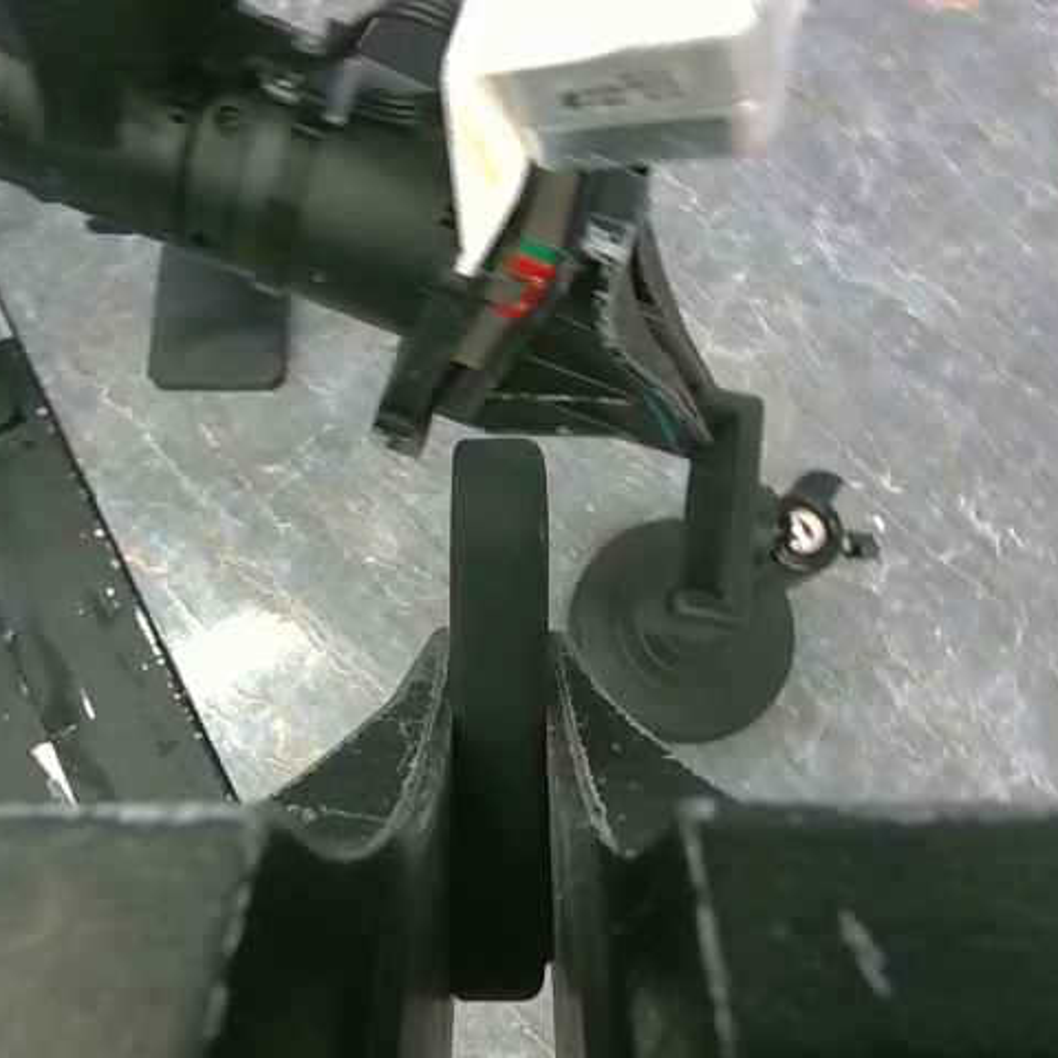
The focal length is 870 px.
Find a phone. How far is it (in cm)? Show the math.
Pixel: (499, 706)
Edge pixels: (500, 439), (500, 999)
Size in pixels = 999 - 439 = 560 px
True size: about 6.8 cm
Depth = focal length * true size / size in pixels = 870 * 6.8 / 560 = 10.6 cm
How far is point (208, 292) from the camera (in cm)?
46.6
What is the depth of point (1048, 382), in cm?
49.2
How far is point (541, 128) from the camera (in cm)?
13.3
